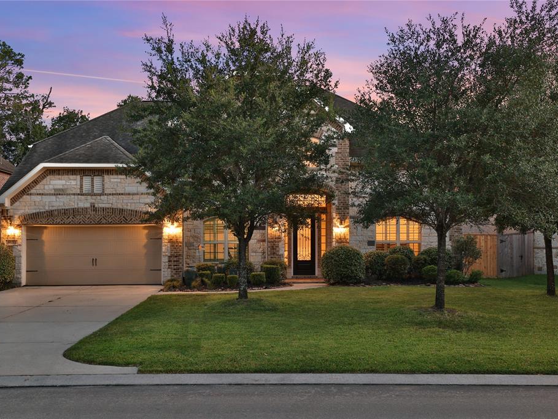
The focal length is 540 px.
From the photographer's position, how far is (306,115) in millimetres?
13553

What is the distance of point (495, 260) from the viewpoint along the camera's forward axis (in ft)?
74.0

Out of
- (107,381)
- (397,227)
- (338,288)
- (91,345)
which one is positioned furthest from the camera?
(397,227)

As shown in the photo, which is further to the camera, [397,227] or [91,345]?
[397,227]

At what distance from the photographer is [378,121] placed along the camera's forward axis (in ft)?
39.6

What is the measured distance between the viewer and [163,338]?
32.2ft

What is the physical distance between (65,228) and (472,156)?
15.4 m

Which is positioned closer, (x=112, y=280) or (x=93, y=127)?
(x=112, y=280)

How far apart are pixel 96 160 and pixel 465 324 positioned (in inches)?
558

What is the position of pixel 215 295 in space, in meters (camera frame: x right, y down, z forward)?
(-1.94, 2.62, 16.53)

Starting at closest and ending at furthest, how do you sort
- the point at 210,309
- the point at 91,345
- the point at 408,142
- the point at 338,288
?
the point at 91,345, the point at 408,142, the point at 210,309, the point at 338,288

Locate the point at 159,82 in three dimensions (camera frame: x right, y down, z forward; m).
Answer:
(-3.02, -3.20, 13.72)

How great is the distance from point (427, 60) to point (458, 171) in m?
2.50

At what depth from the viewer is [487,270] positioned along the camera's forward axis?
2249 cm

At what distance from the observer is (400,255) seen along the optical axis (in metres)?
19.8

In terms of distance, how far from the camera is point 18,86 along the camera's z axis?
39094 mm

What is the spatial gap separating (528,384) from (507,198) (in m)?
4.42

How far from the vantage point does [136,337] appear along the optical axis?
9989mm

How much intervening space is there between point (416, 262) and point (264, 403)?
1458 centimetres

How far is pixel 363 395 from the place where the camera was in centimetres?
683

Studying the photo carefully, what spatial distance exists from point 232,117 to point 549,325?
8099 mm

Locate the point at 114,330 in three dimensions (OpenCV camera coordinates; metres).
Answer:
(-3.28, 2.41, 10.87)

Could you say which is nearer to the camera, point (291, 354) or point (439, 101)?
point (291, 354)
